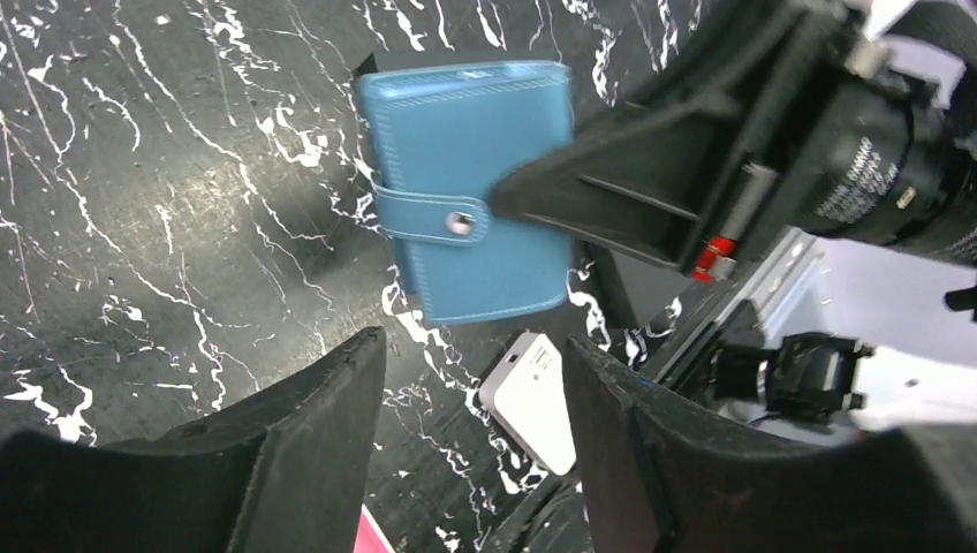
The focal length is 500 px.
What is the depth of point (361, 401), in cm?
12.0
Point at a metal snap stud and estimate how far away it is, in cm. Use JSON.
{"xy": [459, 221], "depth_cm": 20.6}
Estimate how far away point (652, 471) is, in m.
0.071
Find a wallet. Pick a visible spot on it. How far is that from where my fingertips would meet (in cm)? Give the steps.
Where the fingertips would meet: at (471, 340), depth ≈ 14.9 cm
Wallet: at (466, 120), depth ≈ 18.8 cm
Ahead = object depth - fingertip depth = 18.8 - 14.9 = 3.9 cm
Right of the fingertips ≈ -0.3 cm
Down from the fingertips ≈ -7.8 cm
Distance = √(ahead² + right² + down²) = √(3.9² + (-0.3)² + (-7.8)²) = 8.7 cm
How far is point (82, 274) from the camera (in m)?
0.253
